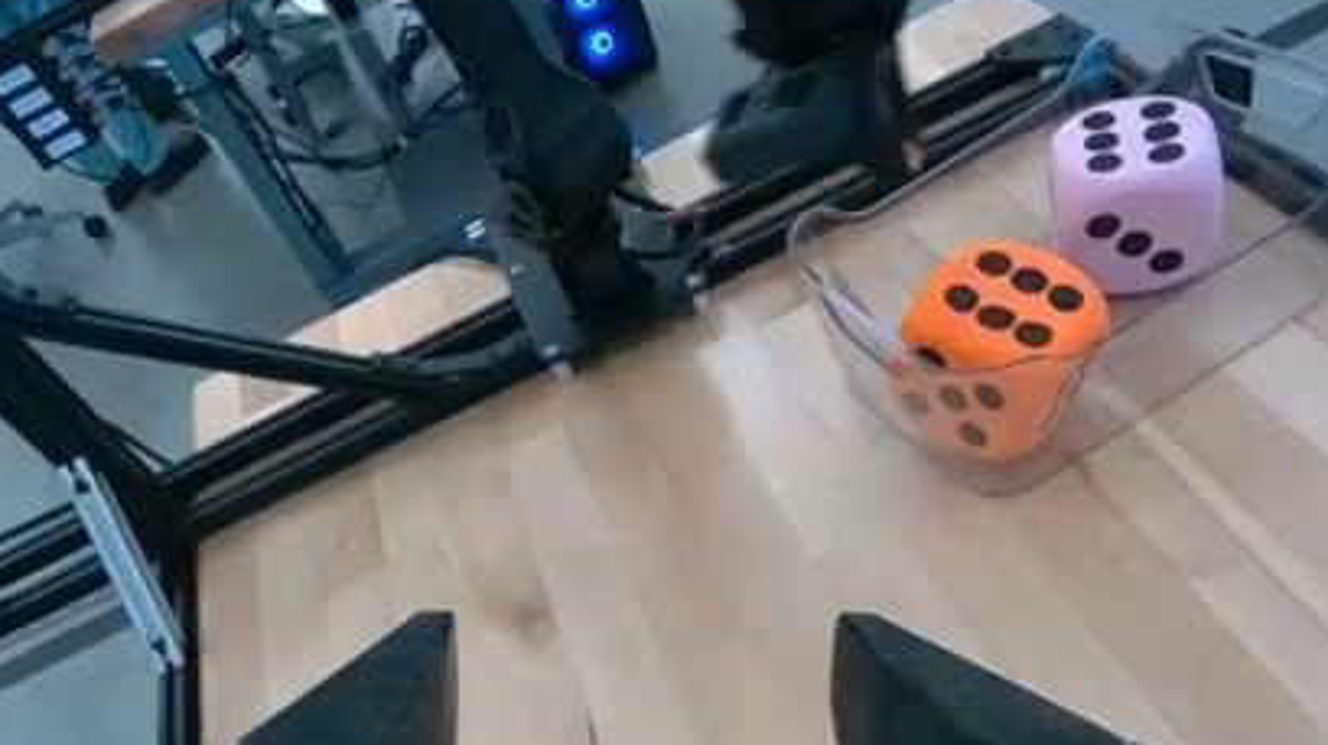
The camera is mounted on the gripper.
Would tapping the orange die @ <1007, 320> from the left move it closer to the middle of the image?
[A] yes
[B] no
[B] no

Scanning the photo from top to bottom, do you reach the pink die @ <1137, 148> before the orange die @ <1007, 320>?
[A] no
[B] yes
[B] yes

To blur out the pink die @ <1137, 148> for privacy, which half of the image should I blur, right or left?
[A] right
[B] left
[A] right

